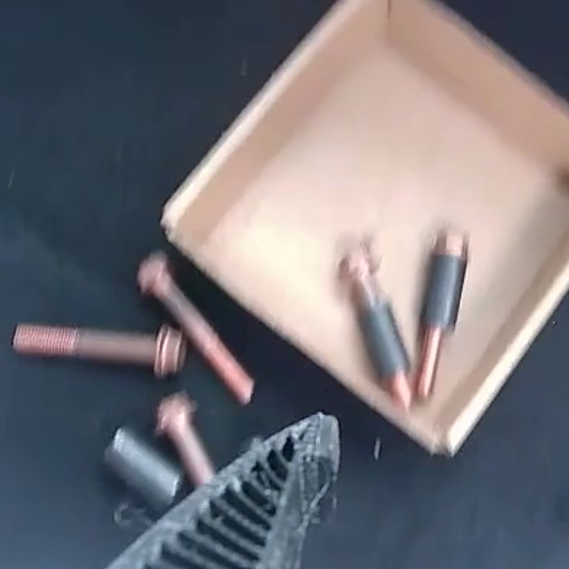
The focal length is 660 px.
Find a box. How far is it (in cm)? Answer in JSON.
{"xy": [272, 134], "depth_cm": 30.3}
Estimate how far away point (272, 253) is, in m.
0.315
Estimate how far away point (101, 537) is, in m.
0.303
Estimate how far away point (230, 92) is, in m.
0.333
